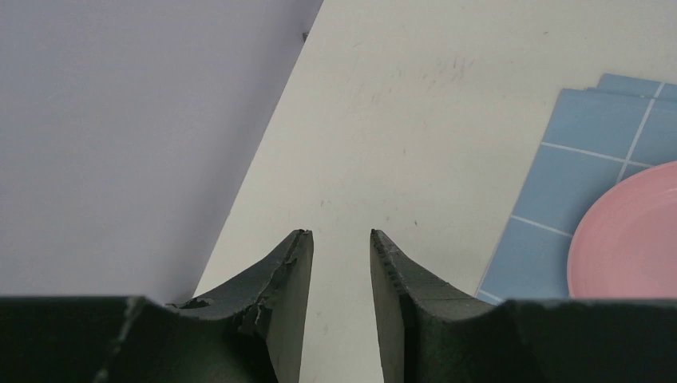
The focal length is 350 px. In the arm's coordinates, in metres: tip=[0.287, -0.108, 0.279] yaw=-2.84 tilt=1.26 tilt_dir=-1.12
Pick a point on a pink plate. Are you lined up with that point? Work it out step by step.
Pink plate: pixel (621, 266)
Where the gripper would land if lowered vertically: (445, 288)
Offset right in the picture ≈ 0.154 m
Offset up in the picture ≈ 0.011 m
Picture right, in the arm's axes = (cos(yaw), sin(yaw)) = (cos(-2.84), sin(-2.84)) = (-0.955, -0.297)
Picture up, in the arm's axes = (-sin(yaw), cos(yaw)) = (0.297, -0.955)
Move = offset right · picture right + offset up · picture up = 0.154 · (-0.955, -0.297) + 0.011 · (0.297, -0.955) = (-0.144, -0.056) m
Target = tip + move = (0.287, -0.108) + (-0.144, -0.056) = (0.143, -0.164) m
Length of the move = √((-0.144)² + (-0.056)²) = 0.155 m
Lined up (within 0.02 m)? 0.155 ≥ 0.02, so no
